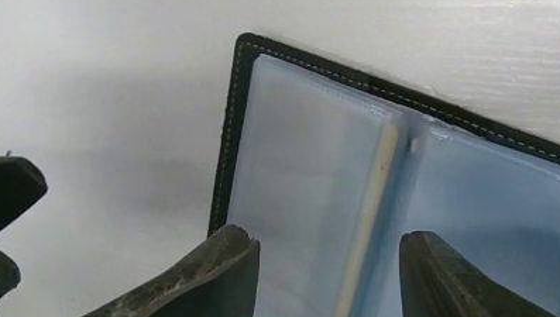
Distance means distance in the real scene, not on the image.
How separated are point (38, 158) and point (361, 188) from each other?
0.716 feet

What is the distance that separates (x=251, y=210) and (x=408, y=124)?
75 millimetres

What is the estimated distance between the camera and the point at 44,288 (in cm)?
36.7

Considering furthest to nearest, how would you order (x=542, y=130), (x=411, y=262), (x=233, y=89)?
1. (x=233, y=89)
2. (x=542, y=130)
3. (x=411, y=262)

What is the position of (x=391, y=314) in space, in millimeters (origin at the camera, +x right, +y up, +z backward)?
(37, -51, -196)

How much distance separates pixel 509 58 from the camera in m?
0.167

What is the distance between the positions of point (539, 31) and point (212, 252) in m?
0.107

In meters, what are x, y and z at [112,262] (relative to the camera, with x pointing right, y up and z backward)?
(-0.084, -0.053, -0.315)

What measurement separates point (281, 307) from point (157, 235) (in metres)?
0.084

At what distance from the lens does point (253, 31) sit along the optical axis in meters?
0.229

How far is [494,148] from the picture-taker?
16.8 centimetres

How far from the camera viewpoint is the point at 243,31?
232 millimetres

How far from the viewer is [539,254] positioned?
0.163m

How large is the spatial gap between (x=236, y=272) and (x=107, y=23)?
0.196m

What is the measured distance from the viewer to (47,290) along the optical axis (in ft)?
1.195

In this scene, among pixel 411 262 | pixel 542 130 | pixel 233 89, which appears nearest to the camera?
pixel 411 262

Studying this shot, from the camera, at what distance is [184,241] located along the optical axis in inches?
10.83

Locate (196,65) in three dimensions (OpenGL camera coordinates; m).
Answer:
(-0.033, 0.038, -0.252)

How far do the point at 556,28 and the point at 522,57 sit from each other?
0.012 meters

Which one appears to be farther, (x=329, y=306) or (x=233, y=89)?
(x=233, y=89)

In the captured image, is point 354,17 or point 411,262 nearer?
point 411,262

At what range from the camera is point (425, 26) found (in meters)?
0.183

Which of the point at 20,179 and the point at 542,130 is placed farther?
the point at 20,179
